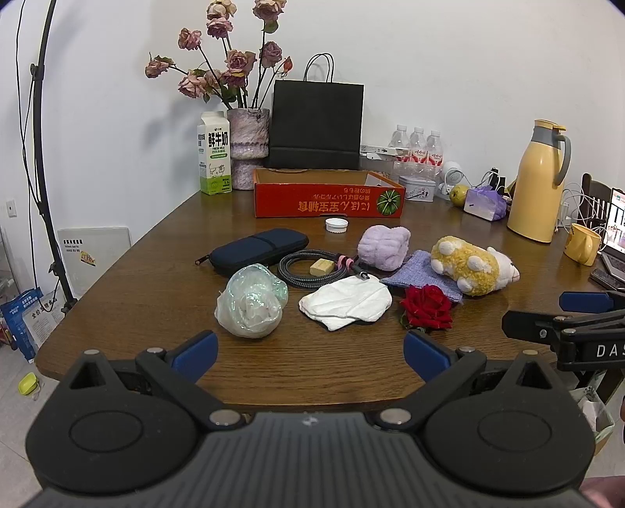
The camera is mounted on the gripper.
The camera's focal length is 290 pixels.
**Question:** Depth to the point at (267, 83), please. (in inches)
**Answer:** The camera sees the point at (267, 83) at a depth of 30.6 in.

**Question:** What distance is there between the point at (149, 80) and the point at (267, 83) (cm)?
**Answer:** Between the point at (149, 80) and the point at (267, 83), the distance is 41.8 cm.

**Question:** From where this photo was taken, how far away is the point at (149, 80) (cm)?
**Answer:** Seen from the camera, the point at (149, 80) lies at a depth of 73.2 cm.

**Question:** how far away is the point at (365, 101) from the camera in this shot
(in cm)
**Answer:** The point at (365, 101) sits 81.6 cm from the camera.

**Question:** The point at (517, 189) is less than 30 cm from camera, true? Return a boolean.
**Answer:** false

